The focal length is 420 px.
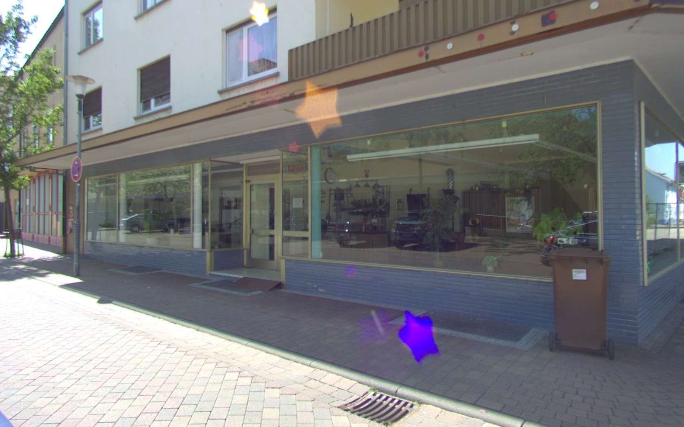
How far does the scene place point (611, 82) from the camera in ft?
16.0

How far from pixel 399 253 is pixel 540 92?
7382 millimetres

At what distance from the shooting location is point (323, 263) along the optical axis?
7.45 m

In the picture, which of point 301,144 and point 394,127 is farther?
point 301,144

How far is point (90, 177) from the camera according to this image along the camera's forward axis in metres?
13.4

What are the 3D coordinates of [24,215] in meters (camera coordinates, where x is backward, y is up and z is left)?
(-23.07, -0.14, 18.25)

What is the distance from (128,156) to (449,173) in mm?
9158

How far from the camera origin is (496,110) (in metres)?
5.67

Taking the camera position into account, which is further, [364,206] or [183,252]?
[364,206]

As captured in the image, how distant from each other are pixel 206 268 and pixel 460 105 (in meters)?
6.63

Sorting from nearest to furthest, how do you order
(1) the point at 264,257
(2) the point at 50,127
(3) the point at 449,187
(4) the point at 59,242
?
(1) the point at 264,257
(3) the point at 449,187
(2) the point at 50,127
(4) the point at 59,242

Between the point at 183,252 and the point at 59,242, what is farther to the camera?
the point at 59,242

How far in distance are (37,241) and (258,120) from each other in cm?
1921

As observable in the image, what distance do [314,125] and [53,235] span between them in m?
16.7

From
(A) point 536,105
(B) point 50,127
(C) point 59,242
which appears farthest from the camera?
(C) point 59,242

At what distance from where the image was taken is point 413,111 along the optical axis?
637cm

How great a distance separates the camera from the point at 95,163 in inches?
518

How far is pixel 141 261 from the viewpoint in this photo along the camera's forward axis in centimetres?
1127

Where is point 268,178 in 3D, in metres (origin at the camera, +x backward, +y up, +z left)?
(-9.85, 0.80, 1.74)

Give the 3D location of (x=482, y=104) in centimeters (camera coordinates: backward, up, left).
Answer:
(-578, 145, -191)

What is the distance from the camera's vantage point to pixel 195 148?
32.1ft

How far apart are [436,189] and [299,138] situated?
5365 mm

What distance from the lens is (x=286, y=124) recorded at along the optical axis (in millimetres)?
7969
